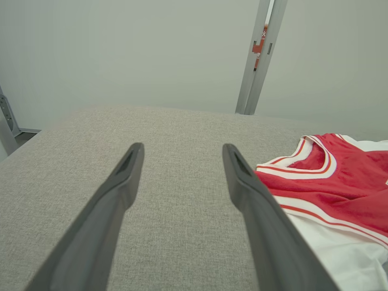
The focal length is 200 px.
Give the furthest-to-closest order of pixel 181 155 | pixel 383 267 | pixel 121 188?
pixel 181 155 > pixel 383 267 > pixel 121 188

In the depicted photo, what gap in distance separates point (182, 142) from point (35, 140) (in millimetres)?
268

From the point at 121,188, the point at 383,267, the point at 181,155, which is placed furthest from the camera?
the point at 181,155

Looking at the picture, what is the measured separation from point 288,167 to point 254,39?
1.769 feet

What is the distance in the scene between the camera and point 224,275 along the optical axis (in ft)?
0.598

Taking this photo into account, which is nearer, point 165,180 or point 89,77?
point 165,180

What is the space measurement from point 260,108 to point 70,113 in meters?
0.663

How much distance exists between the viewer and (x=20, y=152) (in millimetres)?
299

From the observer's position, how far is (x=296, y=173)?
0.901 feet

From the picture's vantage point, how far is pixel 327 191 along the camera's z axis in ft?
0.803

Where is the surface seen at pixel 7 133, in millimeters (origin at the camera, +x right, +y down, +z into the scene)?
(-655, -42, 619)

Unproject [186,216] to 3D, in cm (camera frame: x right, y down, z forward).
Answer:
(-0.9, 8.0, 22.2)

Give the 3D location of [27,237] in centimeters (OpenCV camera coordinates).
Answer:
(-16.8, 9.4, 18.3)

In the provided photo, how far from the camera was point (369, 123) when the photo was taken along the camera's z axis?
82.8 cm

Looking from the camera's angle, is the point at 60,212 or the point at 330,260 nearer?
the point at 330,260

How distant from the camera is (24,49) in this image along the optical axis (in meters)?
0.652

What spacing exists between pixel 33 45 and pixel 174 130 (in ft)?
2.309

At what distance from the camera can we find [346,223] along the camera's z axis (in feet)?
0.719

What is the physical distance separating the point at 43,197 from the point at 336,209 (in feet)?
1.130

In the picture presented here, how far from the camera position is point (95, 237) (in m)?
0.060

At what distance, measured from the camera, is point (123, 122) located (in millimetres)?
385

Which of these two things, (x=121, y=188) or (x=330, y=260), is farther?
(x=330, y=260)

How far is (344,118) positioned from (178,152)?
2.664 ft
